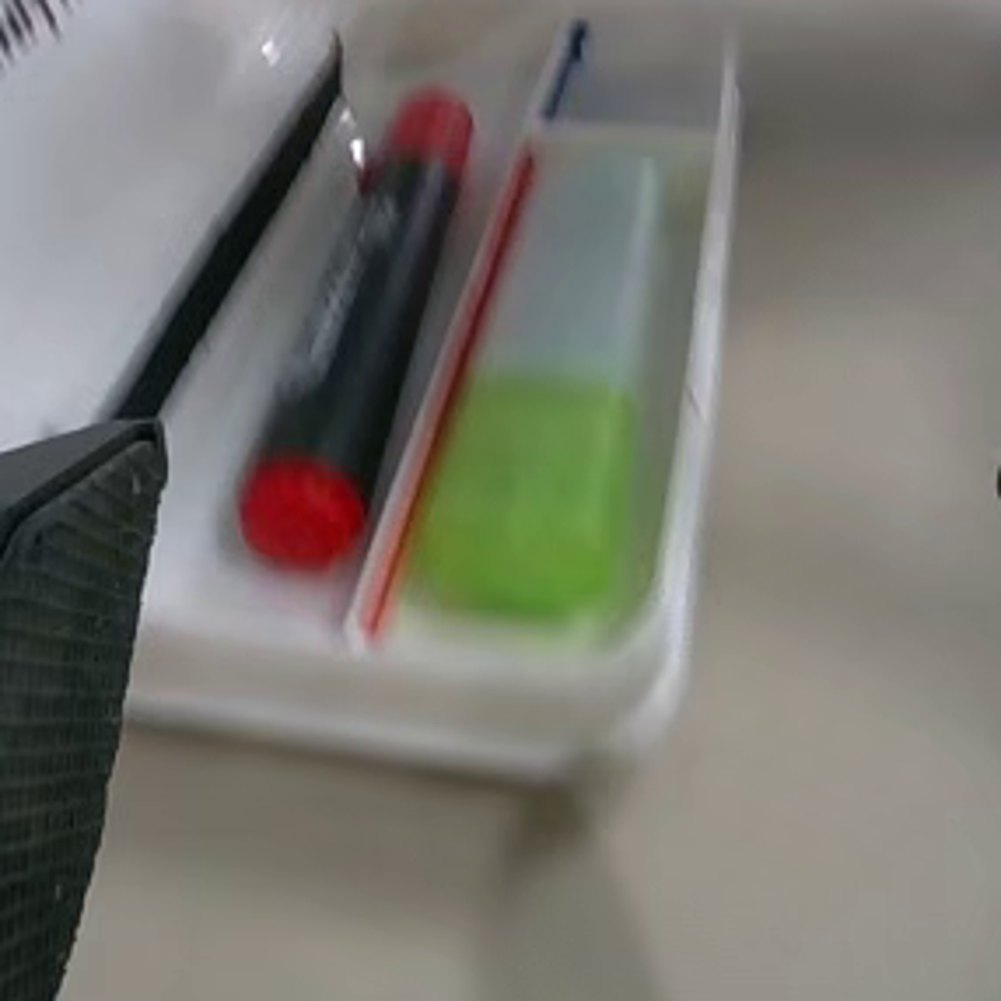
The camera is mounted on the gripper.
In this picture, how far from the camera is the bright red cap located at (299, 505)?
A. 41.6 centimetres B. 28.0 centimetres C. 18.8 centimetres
C.
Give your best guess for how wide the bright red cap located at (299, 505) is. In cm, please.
1.6 centimetres.
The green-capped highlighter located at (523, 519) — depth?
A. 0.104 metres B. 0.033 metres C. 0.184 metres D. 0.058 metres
C.
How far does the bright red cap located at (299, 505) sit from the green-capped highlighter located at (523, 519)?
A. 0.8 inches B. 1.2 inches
B.
